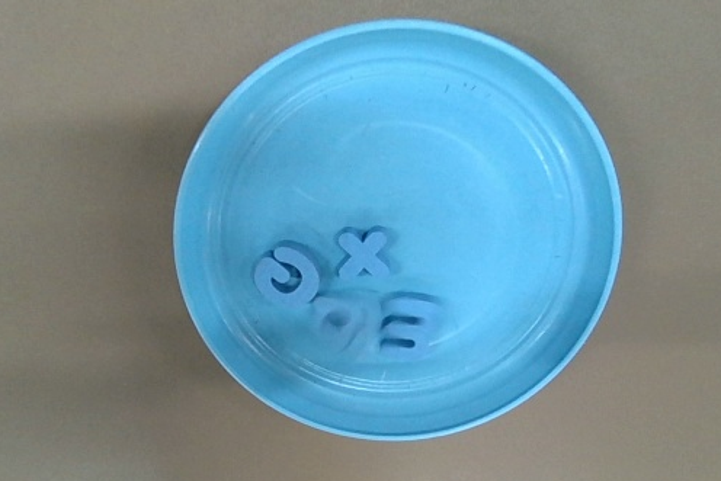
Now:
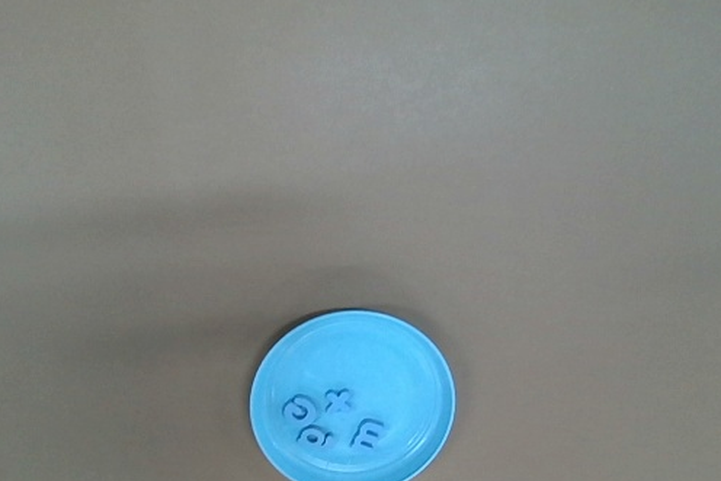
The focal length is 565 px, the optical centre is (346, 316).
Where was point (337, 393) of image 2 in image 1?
[362, 234]
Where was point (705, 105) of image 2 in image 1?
out of view
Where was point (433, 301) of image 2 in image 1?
[590, 20]
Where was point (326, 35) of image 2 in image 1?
out of view
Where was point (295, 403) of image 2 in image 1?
[277, 258]
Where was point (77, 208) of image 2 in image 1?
out of view
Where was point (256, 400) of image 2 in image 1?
[191, 244]
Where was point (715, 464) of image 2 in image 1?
out of view
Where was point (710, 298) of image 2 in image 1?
out of view
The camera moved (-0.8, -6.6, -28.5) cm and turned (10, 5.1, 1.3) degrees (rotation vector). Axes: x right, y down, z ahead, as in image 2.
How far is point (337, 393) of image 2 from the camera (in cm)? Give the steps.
Same point in image 1: (362, 234)
Lens distortion: small
With the camera's turn undone = (362, 234) rotated by (-10, -5.1, -1.3) degrees = (311, 333)
Disparity in y = 333 − 393 = -60 px
Pixels from centre = 333 − 316 = 17 px
Depth = (focal length × move down − pixels from centre × move ahead) ÷ disparity = (565 × (-6.6) − 17 × (-28.5)) ÷ (-60) = (-3729 − (-484.5)) ÷ (-60) = -3244.5 ÷ (-60) = 54.1 cm
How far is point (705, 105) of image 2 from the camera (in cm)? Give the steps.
Same point in image 1: out of view, so can't triangulate
Depth ≈ 49.2 cm
